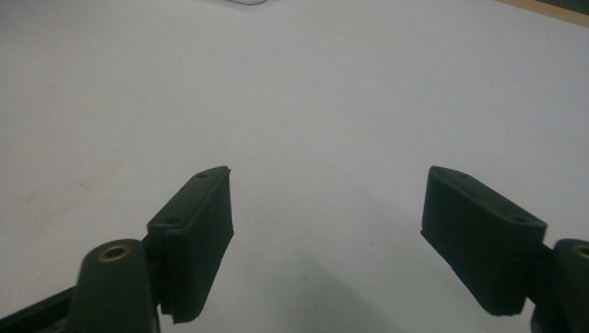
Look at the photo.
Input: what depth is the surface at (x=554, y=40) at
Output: 27.6 centimeters.
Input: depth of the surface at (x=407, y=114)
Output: 20.4 centimeters.
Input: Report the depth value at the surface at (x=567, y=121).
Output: 20.4 centimeters.
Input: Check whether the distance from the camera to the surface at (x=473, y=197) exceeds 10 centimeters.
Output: No.
